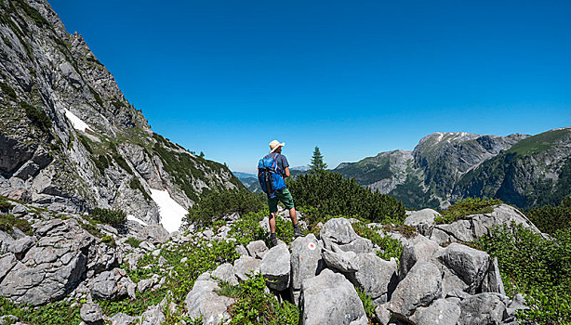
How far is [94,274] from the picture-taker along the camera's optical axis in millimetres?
8594

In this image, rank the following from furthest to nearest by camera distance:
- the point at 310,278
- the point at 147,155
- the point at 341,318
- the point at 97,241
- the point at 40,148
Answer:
the point at 147,155 > the point at 40,148 > the point at 97,241 > the point at 310,278 > the point at 341,318

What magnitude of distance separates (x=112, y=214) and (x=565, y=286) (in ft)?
128

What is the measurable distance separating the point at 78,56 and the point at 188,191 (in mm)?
59363

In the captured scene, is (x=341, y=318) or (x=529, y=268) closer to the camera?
(x=341, y=318)

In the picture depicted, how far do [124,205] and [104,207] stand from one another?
325 inches

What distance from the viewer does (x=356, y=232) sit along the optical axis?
7.85m

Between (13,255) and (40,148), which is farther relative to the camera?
(40,148)

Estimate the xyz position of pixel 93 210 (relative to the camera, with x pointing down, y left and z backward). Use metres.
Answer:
(6.47, 25.93, -30.28)

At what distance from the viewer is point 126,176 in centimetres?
4844

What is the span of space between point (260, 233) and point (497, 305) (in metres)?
6.49

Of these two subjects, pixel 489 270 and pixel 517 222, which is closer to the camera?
pixel 489 270

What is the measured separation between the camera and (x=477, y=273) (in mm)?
4738

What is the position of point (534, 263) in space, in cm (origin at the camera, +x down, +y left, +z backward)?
(252, -621, -559)

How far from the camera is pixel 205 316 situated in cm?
480

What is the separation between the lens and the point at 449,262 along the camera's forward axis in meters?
5.04

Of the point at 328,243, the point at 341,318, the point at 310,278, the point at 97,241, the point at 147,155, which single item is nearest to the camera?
the point at 341,318

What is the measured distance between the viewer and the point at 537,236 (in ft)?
20.1

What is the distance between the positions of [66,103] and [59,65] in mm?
10173

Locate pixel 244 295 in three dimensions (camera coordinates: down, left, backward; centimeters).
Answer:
(309, 96, -519)

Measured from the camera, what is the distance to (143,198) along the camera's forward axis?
157 ft

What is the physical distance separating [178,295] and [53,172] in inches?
1297

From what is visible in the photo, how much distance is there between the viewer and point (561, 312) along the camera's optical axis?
3713 millimetres
